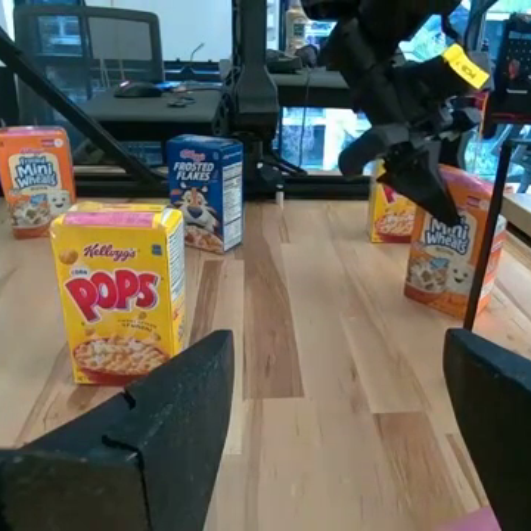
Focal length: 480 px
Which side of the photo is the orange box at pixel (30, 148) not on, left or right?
Right
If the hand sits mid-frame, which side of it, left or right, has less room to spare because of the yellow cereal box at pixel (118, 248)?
Left
